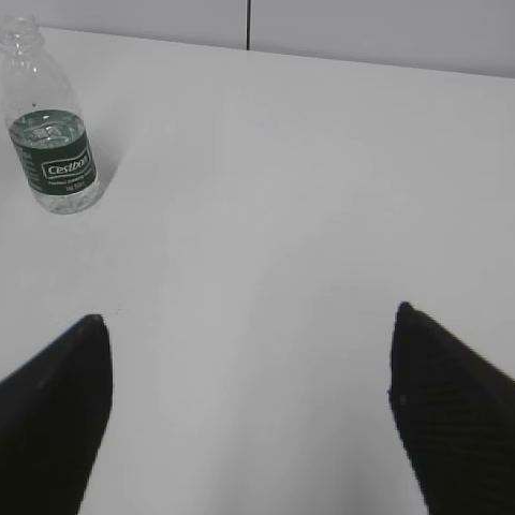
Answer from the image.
Prompt: How far the fingers are from the dark green label at (62, 166), in meters?
Response: 0.383 m

